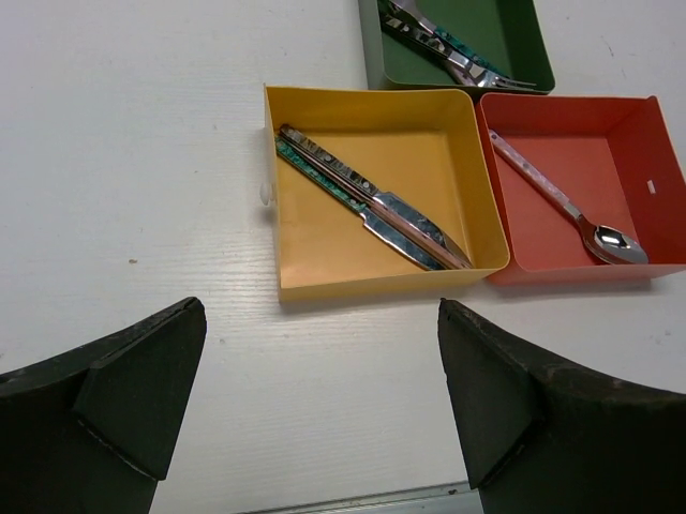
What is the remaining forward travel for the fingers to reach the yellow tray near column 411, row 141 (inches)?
In the gripper's forward direction, the gap from the tips to the yellow tray near column 411, row 141 measures 11.7 in.
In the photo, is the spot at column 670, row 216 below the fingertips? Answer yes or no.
No.
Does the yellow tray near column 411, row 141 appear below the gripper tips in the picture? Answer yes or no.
No.
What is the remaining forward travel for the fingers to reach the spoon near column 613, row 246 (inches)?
In the gripper's forward direction, the gap from the tips to the spoon near column 613, row 246 measures 7.8 in.
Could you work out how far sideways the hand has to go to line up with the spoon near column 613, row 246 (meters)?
The left-right offset of the spoon near column 613, row 246 with respect to the end effector is 0.286 m to the right.
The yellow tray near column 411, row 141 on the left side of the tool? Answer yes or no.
no
